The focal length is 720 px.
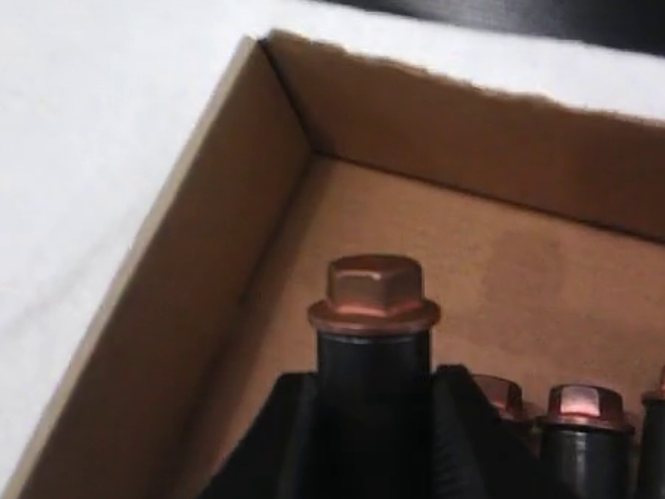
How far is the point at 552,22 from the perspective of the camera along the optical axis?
0.19m

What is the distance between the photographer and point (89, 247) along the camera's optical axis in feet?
0.62

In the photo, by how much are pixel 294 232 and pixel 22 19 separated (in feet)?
0.37

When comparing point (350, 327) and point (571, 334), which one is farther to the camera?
point (571, 334)

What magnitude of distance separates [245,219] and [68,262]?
1.91 inches

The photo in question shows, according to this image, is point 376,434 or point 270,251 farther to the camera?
point 270,251

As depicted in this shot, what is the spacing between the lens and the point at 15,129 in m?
0.21

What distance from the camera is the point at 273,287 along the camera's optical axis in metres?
0.18

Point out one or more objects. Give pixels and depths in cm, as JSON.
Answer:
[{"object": "cardboard box", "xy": [205, 293], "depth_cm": 17.0}]

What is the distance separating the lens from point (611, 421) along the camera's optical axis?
0.475 ft

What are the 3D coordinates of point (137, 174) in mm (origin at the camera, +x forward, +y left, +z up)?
(200, 53, 20)

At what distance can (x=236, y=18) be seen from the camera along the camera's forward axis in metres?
0.21

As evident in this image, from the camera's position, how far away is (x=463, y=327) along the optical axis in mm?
171

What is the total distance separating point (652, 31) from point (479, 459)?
134mm

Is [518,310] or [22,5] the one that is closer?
[518,310]

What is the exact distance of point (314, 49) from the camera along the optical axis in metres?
0.16

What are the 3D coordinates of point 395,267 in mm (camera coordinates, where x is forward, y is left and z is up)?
(105, -9, -3)
